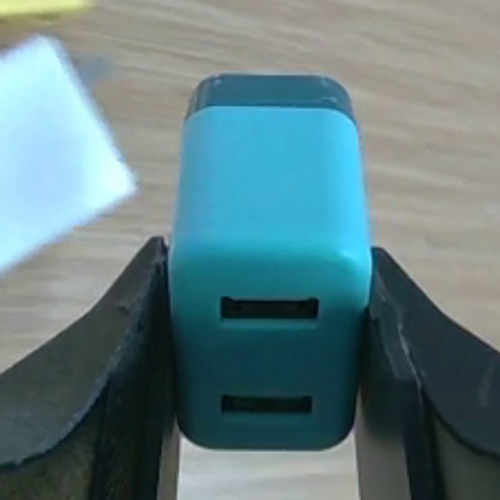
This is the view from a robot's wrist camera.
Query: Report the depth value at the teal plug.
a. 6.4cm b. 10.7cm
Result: b. 10.7cm
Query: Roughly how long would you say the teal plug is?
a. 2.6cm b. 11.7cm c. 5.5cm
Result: c. 5.5cm
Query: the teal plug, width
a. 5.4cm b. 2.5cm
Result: b. 2.5cm
